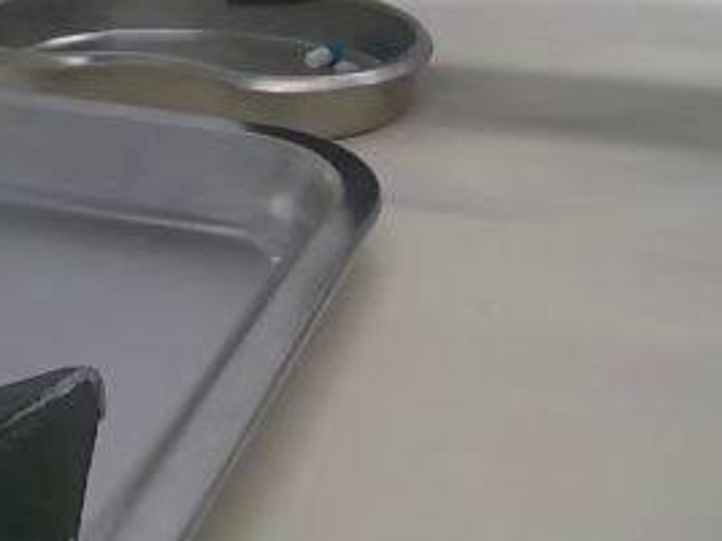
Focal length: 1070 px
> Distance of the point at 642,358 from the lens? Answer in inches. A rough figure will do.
Approximately 10 in
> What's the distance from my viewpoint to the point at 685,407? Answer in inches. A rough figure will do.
Approximately 10 in
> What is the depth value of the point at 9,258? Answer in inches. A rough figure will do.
Approximately 12 in
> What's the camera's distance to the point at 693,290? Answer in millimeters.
Approximately 290 mm
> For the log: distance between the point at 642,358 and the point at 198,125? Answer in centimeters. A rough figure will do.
Approximately 14 cm
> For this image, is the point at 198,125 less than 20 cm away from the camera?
No
